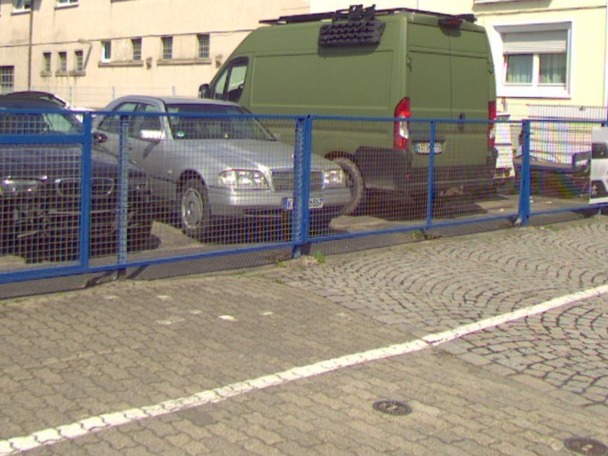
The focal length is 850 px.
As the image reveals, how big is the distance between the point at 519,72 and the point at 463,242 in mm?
14270

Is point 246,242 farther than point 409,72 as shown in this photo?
No

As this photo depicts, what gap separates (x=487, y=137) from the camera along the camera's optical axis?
37.6 feet

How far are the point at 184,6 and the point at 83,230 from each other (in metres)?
24.6

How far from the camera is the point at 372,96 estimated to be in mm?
10471

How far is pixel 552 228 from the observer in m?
10.4

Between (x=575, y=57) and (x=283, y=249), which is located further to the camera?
(x=575, y=57)

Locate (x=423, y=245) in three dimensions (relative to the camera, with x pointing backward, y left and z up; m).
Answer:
(-8.89, -1.19, -0.16)

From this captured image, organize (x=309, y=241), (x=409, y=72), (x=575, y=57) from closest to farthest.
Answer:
(x=309, y=241), (x=409, y=72), (x=575, y=57)

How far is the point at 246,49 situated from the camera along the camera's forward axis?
12.2 m

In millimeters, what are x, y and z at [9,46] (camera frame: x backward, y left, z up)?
(-39950, 14549, 8544)

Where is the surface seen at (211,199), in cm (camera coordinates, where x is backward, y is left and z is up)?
(-841, 93, 27)

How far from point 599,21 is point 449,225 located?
12.1m

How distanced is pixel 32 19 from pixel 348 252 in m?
34.3

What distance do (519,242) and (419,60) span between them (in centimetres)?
246

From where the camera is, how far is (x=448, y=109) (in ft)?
35.5

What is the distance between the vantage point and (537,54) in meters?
21.5

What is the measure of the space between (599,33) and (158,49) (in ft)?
56.4

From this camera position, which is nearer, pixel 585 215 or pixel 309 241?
pixel 309 241

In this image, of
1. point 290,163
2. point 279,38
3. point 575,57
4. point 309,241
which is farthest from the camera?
point 575,57

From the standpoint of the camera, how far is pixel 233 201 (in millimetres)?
8205

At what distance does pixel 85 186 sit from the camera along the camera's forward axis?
595 centimetres

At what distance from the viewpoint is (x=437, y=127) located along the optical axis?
912cm
